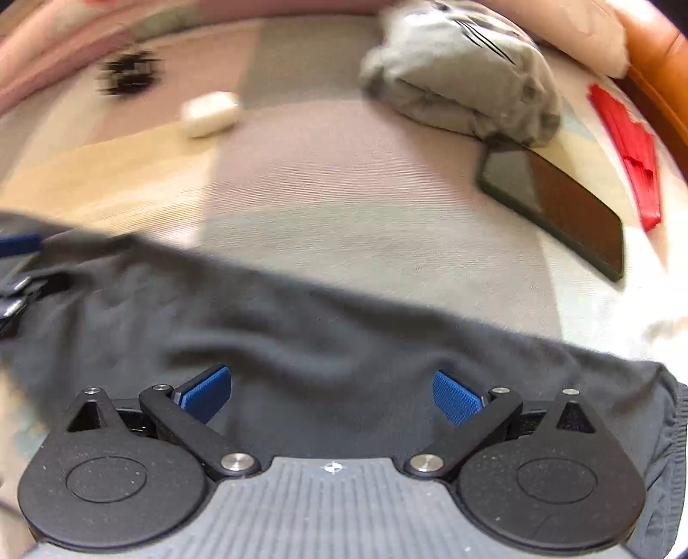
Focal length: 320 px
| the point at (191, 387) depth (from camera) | 9.8 centimeters |
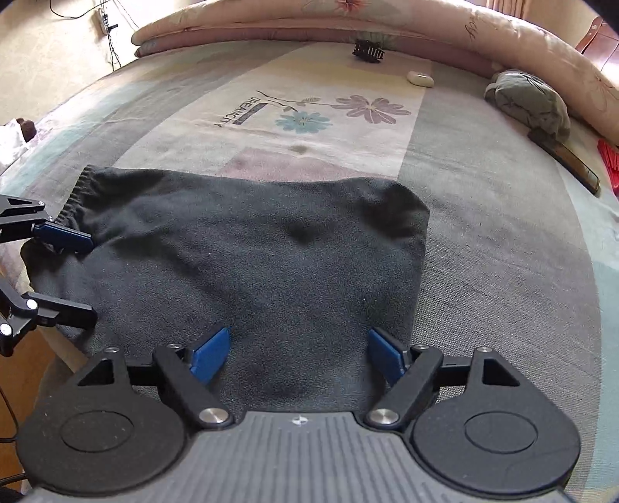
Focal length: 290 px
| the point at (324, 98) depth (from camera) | 38.8 centimeters |
